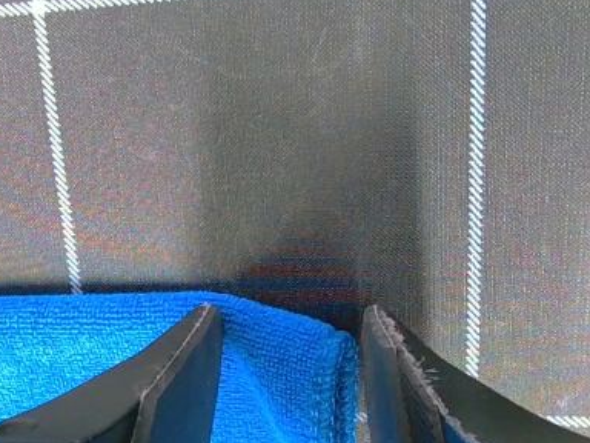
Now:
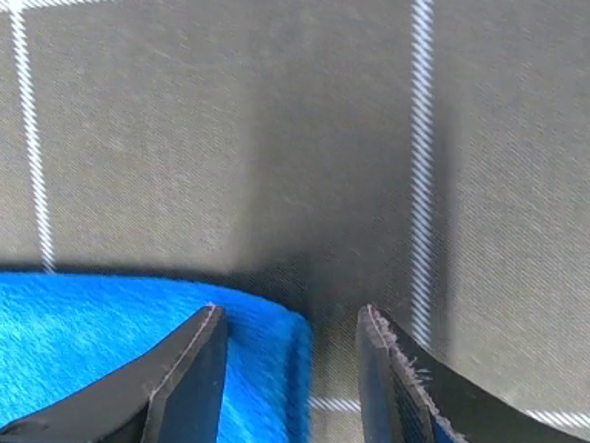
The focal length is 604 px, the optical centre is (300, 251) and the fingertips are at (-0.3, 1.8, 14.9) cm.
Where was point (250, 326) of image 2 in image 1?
[296, 346]
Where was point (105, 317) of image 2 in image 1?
[148, 336]
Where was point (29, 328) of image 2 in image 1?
[60, 352]
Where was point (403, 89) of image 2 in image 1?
[457, 98]
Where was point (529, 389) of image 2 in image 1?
[582, 395]
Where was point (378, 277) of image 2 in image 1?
[430, 289]
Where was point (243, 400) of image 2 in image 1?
[287, 422]
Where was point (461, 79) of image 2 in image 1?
[516, 86]
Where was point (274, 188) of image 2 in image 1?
[321, 199]
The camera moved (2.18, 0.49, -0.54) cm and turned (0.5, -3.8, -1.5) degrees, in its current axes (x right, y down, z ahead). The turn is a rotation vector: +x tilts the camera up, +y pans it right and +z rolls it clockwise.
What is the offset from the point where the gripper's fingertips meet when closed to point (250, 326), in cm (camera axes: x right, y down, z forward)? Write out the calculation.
Match in image 1: (296, 346)
Lens distortion: small
With the camera's turn undone = (296, 346) rotated by (-0.5, 3.8, 1.5) degrees = (334, 352)
Disparity in x = 334 - 250 = 84 px
Pixels from centre = 334 - 300 = 34 px
Depth = (focal length * move right - pixels from centre * move ahead) / disparity = (604 * 2.18 - 34 * (-0.54)) / 84 = (1316.72 - (-18.36)) / 84 = 1335.08 / 84 = 15.9 cm
Right of the camera = (x - centre x) * depth / focal length = (250 - 300) * 15.9 / 604 = -1.3 cm
Down from the camera = (y - centre y) * depth / focal length = (326 - 251) * 15.9 / 604 = 2.0 cm
Offset = (right, down, depth) - fingertips = (-1.3, 2.0, 15.9) - (-0.3, 1.8, 14.9) = (-1.0, 0.2, 1.0) cm
Between the fingers? maybe
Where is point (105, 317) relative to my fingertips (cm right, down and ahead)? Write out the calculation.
Match in image 1: (148, 336)
Lens distortion: small
With the camera's turn undone = (148, 336) rotated by (-0.5, 3.8, 1.5) degrees = (188, 337)
Disparity in x = 188 - 105 = 83 px
Pixels from centre = 188 - 300 = -112 px
Depth = (focal length * move right - pixels from centre * move ahead) / disparity = (604 * 2.18 - (-112) * (-0.54)) / 83 = (1316.72 - 60.48) / 83 = 1256.24 / 83 = 15.1 cm
Right of the camera = (x - centre x) * depth / focal length = (105 - 300) * 15.1 / 604 = -4.9 cm
Down from the camera = (y - centre y) * depth / focal length = (317 - 251) * 15.1 / 604 = 1.7 cm
Offset = (right, down, depth) - fingertips = (-4.9, 1.7, 15.1) - (-0.3, 1.8, 14.9) = (-4.6, -0.1, 0.2) cm
Between the fingers? maybe
